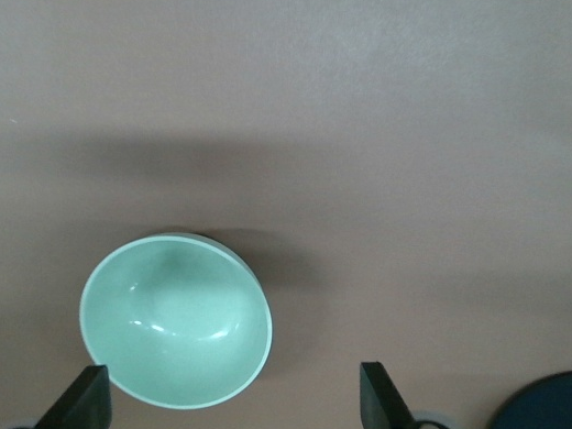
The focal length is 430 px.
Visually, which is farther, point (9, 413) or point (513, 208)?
point (9, 413)

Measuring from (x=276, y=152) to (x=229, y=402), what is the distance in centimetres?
22.0

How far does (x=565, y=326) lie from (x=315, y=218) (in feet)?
0.708

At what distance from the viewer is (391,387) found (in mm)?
130

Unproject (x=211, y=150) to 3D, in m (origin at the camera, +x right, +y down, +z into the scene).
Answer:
(-0.054, -0.046, 0.304)

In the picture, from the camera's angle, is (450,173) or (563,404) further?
(563,404)

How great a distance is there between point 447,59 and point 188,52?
0.173 metres

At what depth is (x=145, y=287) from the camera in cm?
32.9

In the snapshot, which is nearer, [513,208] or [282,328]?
[513,208]

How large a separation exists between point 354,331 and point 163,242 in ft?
0.546

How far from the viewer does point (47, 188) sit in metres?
0.311

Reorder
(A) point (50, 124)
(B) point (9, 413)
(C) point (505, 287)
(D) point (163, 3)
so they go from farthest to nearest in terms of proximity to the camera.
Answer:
(B) point (9, 413)
(C) point (505, 287)
(A) point (50, 124)
(D) point (163, 3)

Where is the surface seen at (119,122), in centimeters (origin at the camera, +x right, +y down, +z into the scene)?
(-11.9, -6.6, 29.8)

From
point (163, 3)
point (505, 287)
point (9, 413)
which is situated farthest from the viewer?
point (9, 413)

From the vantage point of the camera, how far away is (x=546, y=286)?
0.332 meters

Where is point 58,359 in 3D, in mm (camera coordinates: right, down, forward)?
(-195, 124, 353)

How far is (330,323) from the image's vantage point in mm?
343

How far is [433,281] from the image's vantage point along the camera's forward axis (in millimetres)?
331

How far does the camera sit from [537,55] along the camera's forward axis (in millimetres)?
285

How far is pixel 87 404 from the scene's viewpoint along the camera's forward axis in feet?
0.418

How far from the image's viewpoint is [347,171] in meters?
0.307

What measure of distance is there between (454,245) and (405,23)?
16.1 centimetres

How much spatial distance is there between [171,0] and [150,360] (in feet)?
0.873
